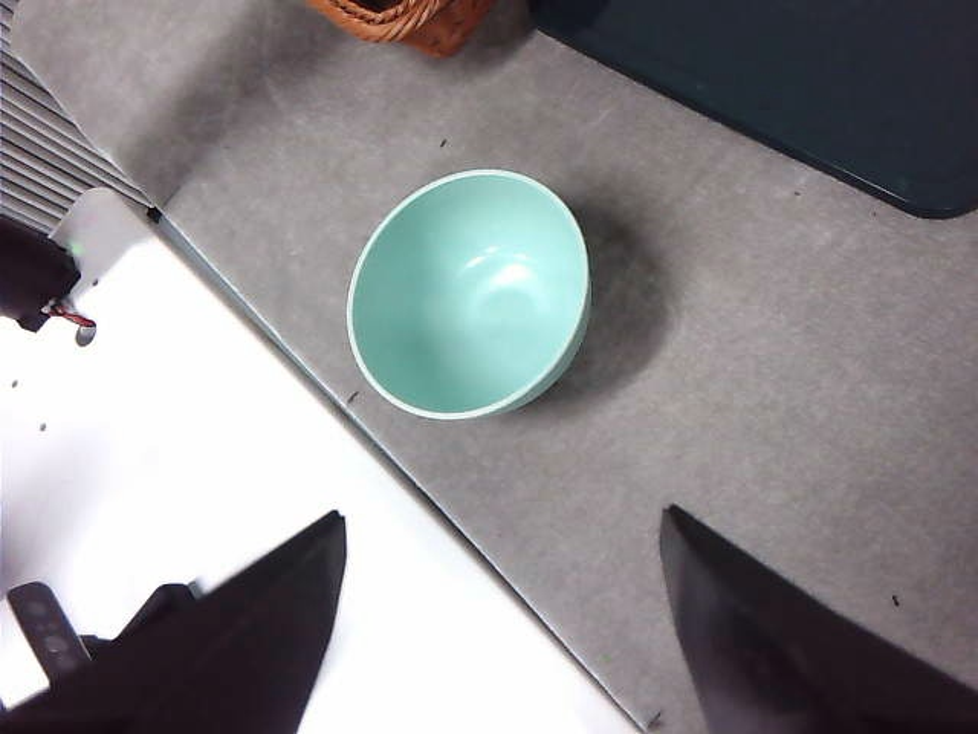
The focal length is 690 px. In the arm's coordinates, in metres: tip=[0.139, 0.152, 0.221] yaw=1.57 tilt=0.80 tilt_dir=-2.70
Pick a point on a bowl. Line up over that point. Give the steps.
Bowl: pixel (469, 298)
Going straight down, the gripper lands at: (686, 577)
Gap right in the picture ≈ -0.098 m
Gap up in the picture ≈ 0.141 m
Picture right, in the arm's axes = (cos(yaw), sin(yaw)) = (cos(1.57), sin(1.57)) = (0.001, 1.000)
Picture up, in the arm's axes = (-sin(yaw), cos(yaw)) = (-1.000, 0.001)
Move = gap right × picture right + gap up × picture up = -0.098 × (0.001, 1.000) + 0.141 × (-1.000, 0.001) = (-0.141, -0.098) m
New position = tip + move = (0.139, 0.152) + (-0.141, -0.098) = (-0.002, 0.054) m
Distance to move = √((-0.141)² + (-0.098)²) = 0.172 m
Already lined up (within 0.02 m)? 0.172 ≥ 0.02, so no
